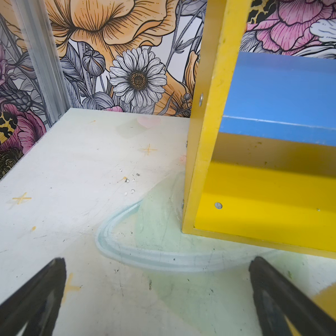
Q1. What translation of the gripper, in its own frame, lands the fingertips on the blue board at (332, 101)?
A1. 5.5 inches to the right, then 2.4 inches up, then 3.6 inches forward.

